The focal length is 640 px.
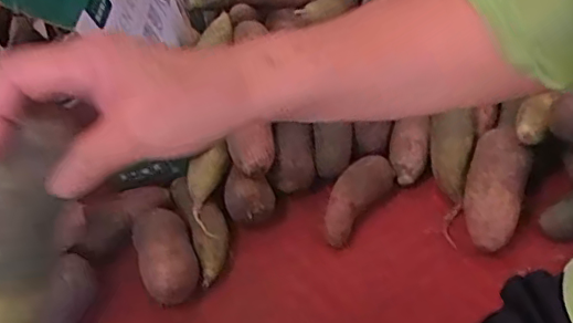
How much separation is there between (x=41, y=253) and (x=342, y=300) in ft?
1.70

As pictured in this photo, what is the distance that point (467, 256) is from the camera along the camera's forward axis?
82.4cm

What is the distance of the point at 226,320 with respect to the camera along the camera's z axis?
780 mm

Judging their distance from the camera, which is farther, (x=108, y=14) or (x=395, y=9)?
(x=108, y=14)

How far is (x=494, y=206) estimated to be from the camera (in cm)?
79.2

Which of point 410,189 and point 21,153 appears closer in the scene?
point 21,153

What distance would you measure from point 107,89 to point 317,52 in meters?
0.11

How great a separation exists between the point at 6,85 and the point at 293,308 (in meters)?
0.56

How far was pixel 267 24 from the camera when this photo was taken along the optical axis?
3.355 ft

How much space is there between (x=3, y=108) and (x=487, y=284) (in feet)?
2.15

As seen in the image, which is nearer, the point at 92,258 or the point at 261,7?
the point at 92,258

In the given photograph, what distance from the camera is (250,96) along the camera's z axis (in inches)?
12.86

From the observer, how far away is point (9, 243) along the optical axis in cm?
32.4

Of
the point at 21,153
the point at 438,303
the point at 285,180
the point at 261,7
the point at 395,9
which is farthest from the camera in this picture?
the point at 261,7

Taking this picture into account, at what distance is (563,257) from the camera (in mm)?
855

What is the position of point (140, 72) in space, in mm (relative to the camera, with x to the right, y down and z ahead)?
(-71, -43, 312)

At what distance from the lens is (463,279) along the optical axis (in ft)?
2.64

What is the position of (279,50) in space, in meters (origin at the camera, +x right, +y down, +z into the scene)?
(-0.003, -0.058, 0.333)

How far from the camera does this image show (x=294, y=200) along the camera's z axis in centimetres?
88.6

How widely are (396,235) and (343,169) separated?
0.12 meters

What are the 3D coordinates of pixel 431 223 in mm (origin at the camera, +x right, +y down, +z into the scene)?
(200, 86, 881)

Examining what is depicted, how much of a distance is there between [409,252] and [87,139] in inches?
23.76

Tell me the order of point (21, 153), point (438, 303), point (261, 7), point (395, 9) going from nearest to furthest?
point (21, 153) < point (395, 9) < point (438, 303) < point (261, 7)
